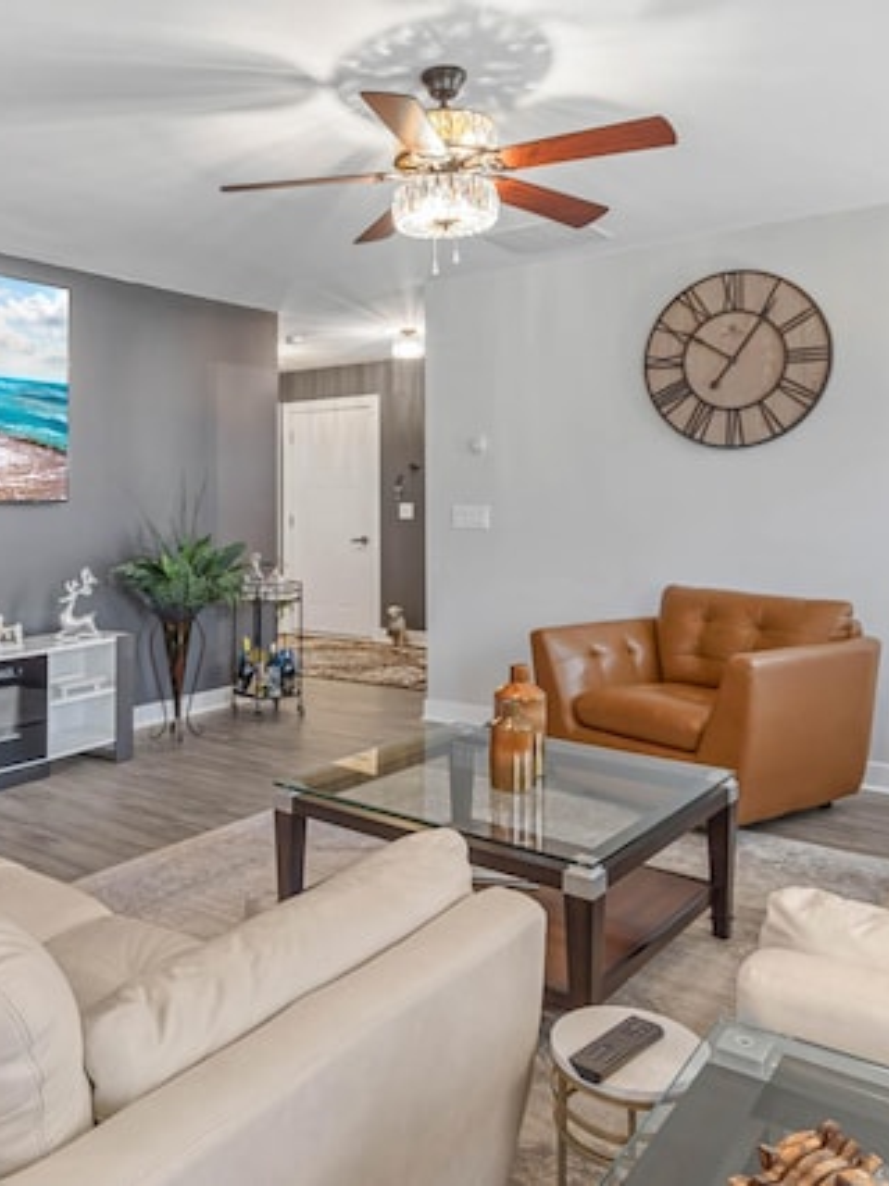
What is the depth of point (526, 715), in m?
2.60
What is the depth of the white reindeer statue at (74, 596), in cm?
480.1
